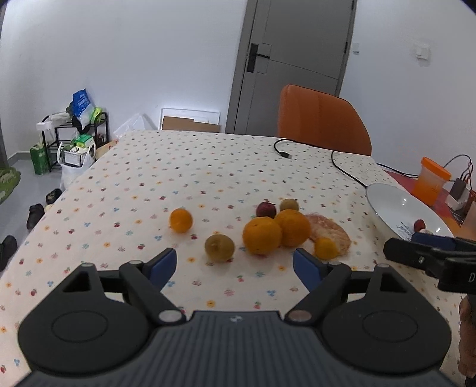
**Question:** If the wrist camera were aimed at the red fruit seen at (267, 208), which way should it pan to aim at the small orange fruit seen at (181, 219), right or left? Return JSON.
**Answer:** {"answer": "left"}

**Question:** Looking through the camera, which side of the red fruit seen at (267, 208) does the small orange fruit seen at (181, 219) sit on, left or right? Return JSON.
**Answer:** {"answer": "left"}

